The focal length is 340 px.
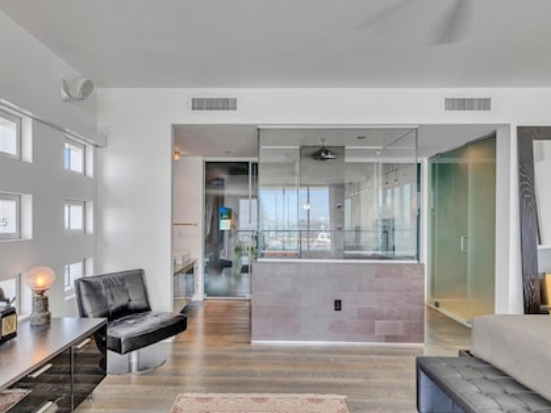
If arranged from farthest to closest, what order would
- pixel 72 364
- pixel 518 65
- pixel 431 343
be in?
1. pixel 431 343
2. pixel 518 65
3. pixel 72 364

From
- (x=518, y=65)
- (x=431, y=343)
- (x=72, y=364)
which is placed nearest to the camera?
(x=72, y=364)

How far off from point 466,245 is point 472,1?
3368 mm

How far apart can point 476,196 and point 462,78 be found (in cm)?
172

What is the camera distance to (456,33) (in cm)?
267

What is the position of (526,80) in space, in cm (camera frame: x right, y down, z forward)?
(251, -125, 360)

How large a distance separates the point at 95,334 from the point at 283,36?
261 cm

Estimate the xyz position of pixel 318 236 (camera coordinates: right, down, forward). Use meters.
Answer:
(0.51, 0.37, 4.11)

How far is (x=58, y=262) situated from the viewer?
9.47 ft

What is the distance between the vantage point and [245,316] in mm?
4710

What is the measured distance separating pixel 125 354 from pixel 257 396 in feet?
3.95

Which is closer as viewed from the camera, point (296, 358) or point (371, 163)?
point (296, 358)

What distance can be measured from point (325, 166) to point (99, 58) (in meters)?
2.62

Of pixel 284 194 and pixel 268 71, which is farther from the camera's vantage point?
pixel 284 194

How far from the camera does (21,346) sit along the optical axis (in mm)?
1924

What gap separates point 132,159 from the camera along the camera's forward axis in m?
3.73

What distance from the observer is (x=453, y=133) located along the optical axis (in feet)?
13.7

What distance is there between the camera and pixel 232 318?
4565 mm

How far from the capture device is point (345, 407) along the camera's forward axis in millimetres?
2400

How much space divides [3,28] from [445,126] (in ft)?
13.4

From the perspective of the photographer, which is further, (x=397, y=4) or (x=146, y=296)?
(x=146, y=296)

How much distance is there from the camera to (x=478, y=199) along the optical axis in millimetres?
4524

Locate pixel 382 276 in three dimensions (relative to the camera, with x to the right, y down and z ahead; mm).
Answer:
(1175, 793, 3809)
